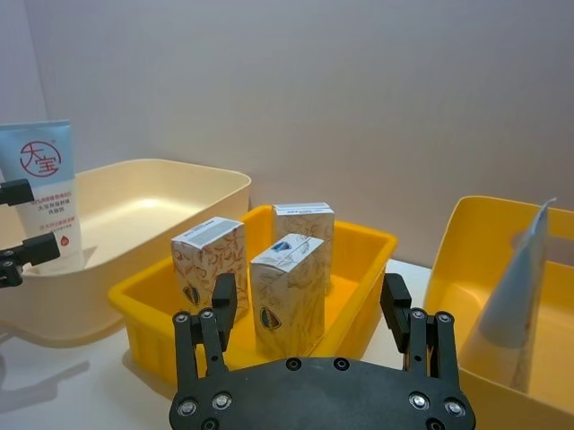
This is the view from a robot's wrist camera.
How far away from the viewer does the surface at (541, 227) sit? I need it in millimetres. The depth is 177 mm.
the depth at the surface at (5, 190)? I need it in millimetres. Depth: 274 mm.
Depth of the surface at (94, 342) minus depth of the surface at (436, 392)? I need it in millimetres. It's 208 mm deeper.
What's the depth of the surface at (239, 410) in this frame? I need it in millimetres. Estimated at 107 mm.
